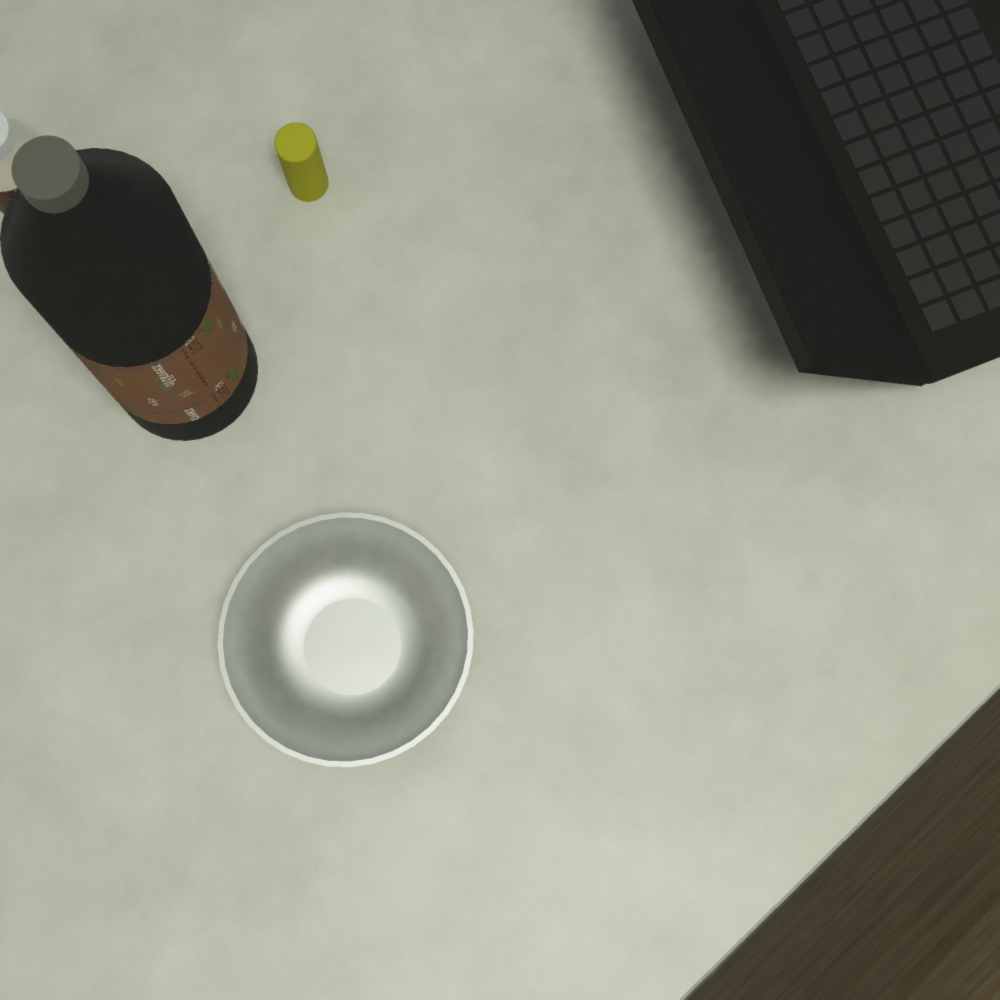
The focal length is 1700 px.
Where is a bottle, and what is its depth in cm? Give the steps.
Pixel: (127, 286)
Edge pixels: (63, 340), (191, 227)
Span in pixels = sqrt((191 - 63)^2 + (340 - 227)^2) = 171 px
Physical span: about 8.7 cm
Depth = focal length * physical span / span in pixels = 1700 * 8.7 / 171 = 86.5 cm
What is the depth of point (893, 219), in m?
1.048
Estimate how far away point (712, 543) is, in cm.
101.9
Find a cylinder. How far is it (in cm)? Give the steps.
Pixel: (301, 161)
Edge pixels: (282, 168), (321, 155)
Span in pixels = sqrt((321 - 282)^2 + (168 - 155)^2) = 41 px
Physical span: about 2.4 cm
Depth = focal length * physical span / span in pixels = 1700 * 2.4 / 41 = 99.5 cm
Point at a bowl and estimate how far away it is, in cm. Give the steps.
Pixel: (345, 639)
Edge pixels: (218, 639), (472, 639)
Span in pixels = 472 - 218 = 254 px
Physical span: about 14.5 cm
Depth = focal length * physical span / span in pixels = 1700 * 14.5 / 254 = 97.0 cm
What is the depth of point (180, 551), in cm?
102.4
